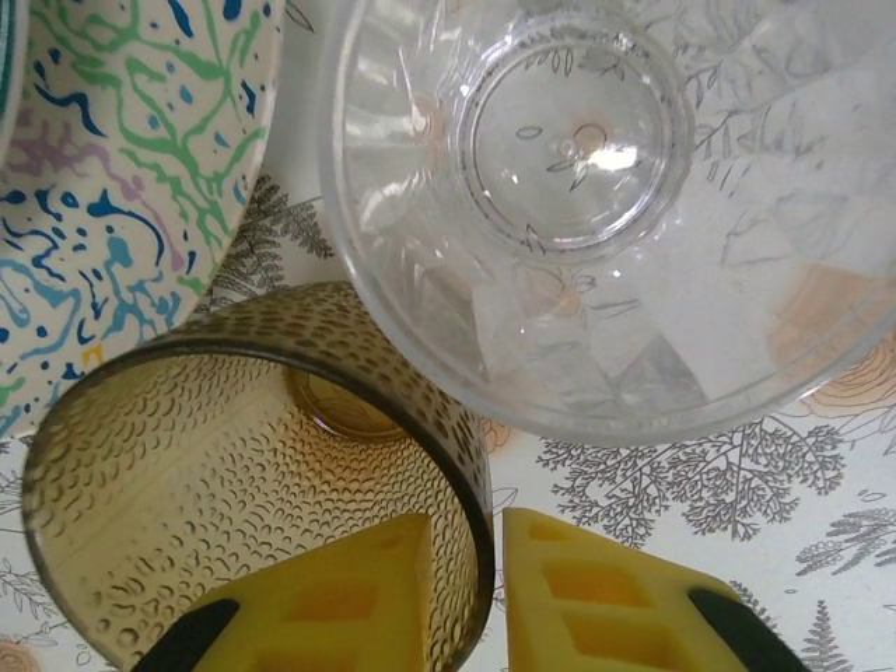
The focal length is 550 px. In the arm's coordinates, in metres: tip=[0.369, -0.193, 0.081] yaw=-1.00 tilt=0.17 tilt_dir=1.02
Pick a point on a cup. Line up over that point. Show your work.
Cup: at (269, 430)
Going straight down, the gripper lands at: (463, 536)
Gap right in the image ≈ -0.053 m
Gap up in the image ≈ -0.004 m
Image right, in the arm's axes = (cos(yaw), sin(yaw)) = (cos(-1.00), sin(-1.00)) = (0.540, -0.841)
Image up, in the arm's axes = (-sin(yaw), cos(yaw)) = (0.841, 0.540)
Move = gap right × image right + gap up × image up = -0.053 × (0.540, -0.841) + (-0.004) × (0.841, 0.540) = (-0.032, 0.042) m
Target = tip + move = (0.369, -0.193) + (-0.032, 0.042) = (0.337, -0.151) m
Length of the move = √((-0.032)² + 0.042²) = 0.053 m
Lined up to begin with (within 0.02 m)? 0.053 ≥ 0.02, so no
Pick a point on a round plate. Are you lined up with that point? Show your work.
Round plate: at (147, 108)
Going straight down, the gripper lands at: (463, 536)
Gap right in the image ≈ -0.074 m
Gap up in the image ≈ 0.075 m
Image right, in the arm's axes = (cos(yaw), sin(yaw)) = (cos(-1.00), sin(-1.00)) = (0.540, -0.841)
Image up, in the arm's axes = (-sin(yaw), cos(yaw)) = (0.841, 0.540)
Move = gap right × image right + gap up × image up = -0.074 × (0.540, -0.841) + 0.075 × (0.841, 0.540) = (0.023, 0.103) m
Target = tip + move = (0.369, -0.193) + (0.023, 0.103) = (0.392, -0.090) m
Length of the move = √(0.023² + 0.103²) = 0.106 m
Lined up (within 0.02 m)? 0.106 ≥ 0.02, so no
